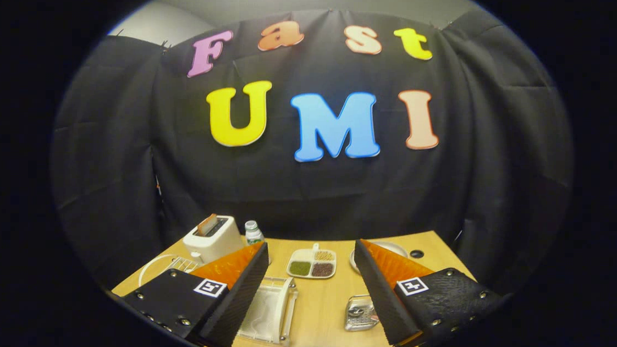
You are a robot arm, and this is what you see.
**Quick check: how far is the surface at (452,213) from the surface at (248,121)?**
108.0 cm.

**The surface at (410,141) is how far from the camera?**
65.9 cm.

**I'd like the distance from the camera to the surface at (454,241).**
67.2 cm.

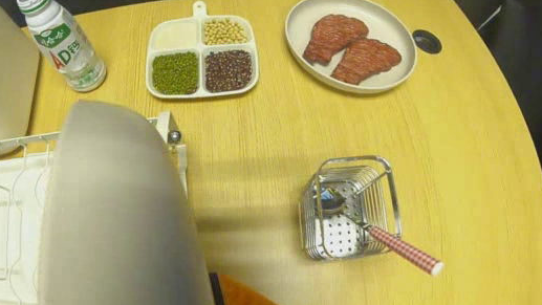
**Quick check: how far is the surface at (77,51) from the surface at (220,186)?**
26.7 cm.

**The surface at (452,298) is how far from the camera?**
35.8 cm.

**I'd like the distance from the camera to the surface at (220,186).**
39.9 cm.

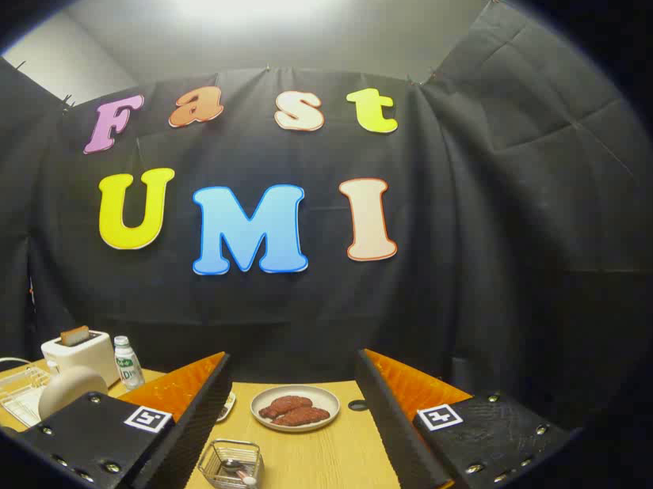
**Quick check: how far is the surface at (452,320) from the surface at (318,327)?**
44.7 cm.

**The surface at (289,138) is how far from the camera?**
80.2 cm.

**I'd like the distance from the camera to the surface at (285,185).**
77.9 cm.

